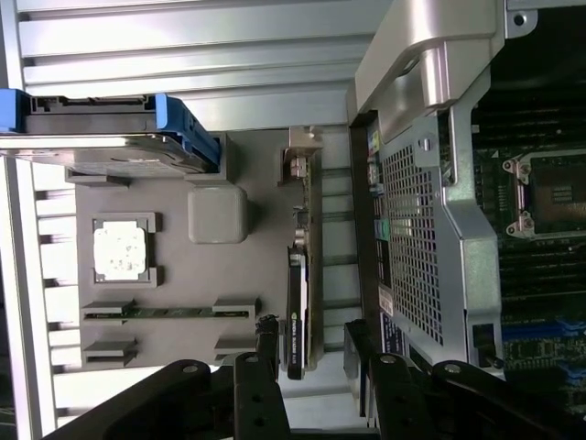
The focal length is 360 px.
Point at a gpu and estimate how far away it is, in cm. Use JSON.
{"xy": [298, 275], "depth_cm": 24.6}
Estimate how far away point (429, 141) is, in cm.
17.2
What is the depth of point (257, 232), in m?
0.322
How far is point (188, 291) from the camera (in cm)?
32.2
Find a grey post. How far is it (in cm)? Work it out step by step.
Position in the image: (217, 213)
Edges: (187, 215), (246, 213)
Apparent span = sqrt((246 - 187)^2 + (215 - 213)^2) = 59 px
True span: about 2.9 cm
Depth = focal length * true span / apparent span = 360 * 2.9 / 59 = 17.7 cm
